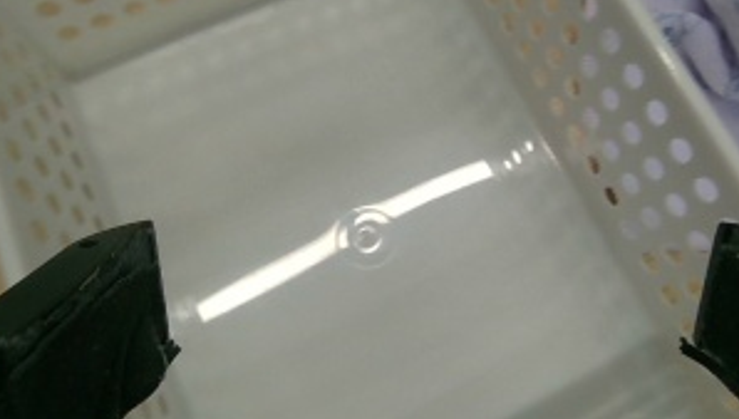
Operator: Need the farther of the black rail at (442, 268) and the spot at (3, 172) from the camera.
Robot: I can't see the black rail here.
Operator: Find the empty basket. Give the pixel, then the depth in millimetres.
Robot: (643, 145), 193 millimeters
